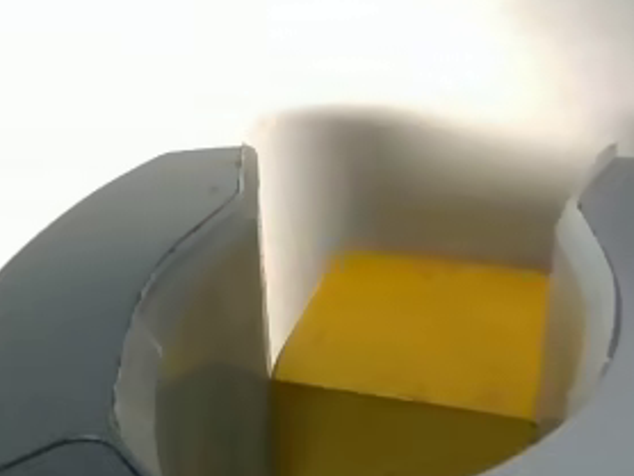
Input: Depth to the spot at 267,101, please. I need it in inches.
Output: I'd say 6.9in.
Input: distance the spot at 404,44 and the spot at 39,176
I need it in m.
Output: Best guess: 0.090m.
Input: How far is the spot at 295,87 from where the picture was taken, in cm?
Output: 17.3cm or so.
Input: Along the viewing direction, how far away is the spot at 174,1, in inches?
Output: Somewhere near 6.8in.
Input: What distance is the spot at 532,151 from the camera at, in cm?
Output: Maybe 16.7cm.
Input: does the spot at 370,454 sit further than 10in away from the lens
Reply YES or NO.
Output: NO
